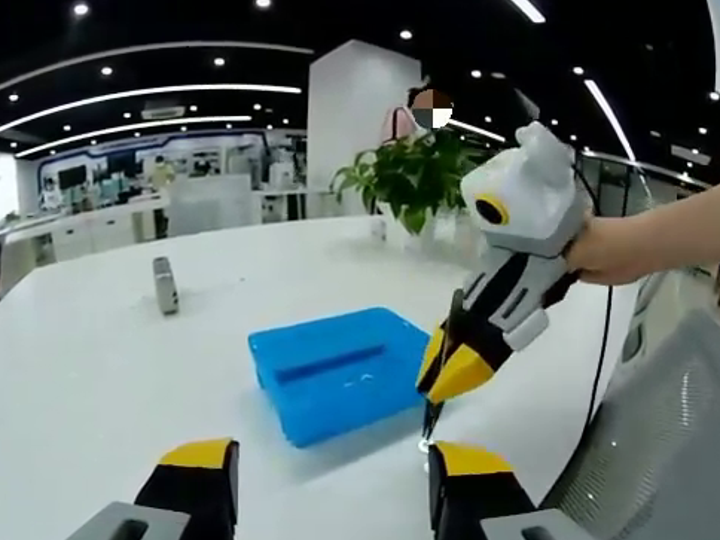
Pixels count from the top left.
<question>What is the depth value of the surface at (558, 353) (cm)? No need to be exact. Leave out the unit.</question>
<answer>37</answer>
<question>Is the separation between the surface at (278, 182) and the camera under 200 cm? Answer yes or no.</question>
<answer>no</answer>
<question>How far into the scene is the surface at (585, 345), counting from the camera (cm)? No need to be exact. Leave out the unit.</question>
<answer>39</answer>
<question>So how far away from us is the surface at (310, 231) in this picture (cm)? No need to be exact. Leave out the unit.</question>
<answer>104</answer>
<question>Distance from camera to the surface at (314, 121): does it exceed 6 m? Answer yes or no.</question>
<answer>no</answer>
